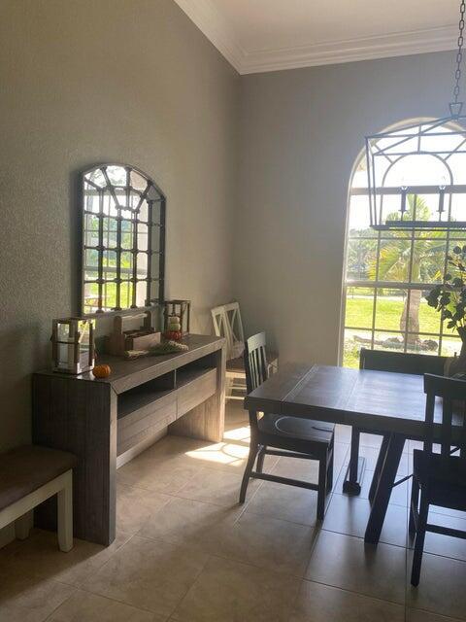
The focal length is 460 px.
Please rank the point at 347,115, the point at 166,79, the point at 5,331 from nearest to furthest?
the point at 5,331 < the point at 166,79 < the point at 347,115

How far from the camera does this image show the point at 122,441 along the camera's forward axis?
2227 mm

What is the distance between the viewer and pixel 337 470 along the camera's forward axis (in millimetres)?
2975

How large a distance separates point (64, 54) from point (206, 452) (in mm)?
2480

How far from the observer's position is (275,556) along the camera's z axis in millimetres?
2080

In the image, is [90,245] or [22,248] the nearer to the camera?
[22,248]

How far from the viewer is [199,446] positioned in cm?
325

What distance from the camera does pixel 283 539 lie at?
2209mm

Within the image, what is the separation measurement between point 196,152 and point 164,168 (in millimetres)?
571

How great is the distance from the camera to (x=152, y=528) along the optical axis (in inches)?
89.1

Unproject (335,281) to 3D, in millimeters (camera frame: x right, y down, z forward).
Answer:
(947, -274, 4262)

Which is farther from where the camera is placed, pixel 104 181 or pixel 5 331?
pixel 104 181

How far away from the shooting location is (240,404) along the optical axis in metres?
4.22

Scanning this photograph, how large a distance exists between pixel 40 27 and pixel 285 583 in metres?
2.65

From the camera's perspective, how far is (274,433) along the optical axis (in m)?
2.43

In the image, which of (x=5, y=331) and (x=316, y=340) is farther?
(x=316, y=340)

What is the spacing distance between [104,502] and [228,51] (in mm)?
3727

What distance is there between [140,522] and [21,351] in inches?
40.4

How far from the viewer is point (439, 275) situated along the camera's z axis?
3.98 metres

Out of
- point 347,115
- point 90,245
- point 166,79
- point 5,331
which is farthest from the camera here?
point 347,115

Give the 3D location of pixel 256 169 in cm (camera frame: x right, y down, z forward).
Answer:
(23, -136, 444)

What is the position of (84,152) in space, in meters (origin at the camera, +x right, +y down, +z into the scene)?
(-0.78, -0.84, 2.42)

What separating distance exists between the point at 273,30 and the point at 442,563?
3903 mm
